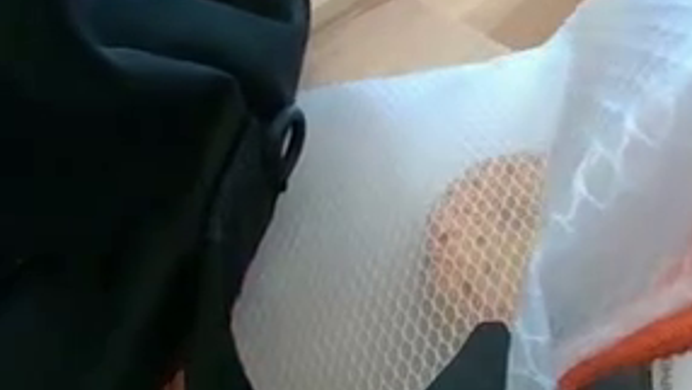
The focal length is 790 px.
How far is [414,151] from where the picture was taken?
0.741ft

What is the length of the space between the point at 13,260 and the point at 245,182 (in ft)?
0.175

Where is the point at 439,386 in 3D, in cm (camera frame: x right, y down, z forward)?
(1.0, 2.0, 8.2)

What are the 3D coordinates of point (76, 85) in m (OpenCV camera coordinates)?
(-0.055, -0.022, 0.168)

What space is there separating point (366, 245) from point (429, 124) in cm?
4.6

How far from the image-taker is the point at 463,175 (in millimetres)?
218

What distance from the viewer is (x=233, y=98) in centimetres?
18.8

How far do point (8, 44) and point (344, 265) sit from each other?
0.090 metres

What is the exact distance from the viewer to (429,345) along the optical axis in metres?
0.189

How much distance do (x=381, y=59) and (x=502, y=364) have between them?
21.4 centimetres

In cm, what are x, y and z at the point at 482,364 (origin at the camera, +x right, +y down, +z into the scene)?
(1.6, 1.9, 8.8)

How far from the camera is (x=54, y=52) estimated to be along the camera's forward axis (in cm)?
16.4

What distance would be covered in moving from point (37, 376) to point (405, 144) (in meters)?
0.114

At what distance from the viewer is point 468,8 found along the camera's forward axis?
1.009ft

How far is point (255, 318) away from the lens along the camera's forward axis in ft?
0.634

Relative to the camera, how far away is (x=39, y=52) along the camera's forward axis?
0.164m

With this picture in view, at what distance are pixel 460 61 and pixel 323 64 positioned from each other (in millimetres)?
51

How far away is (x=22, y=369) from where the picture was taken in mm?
170
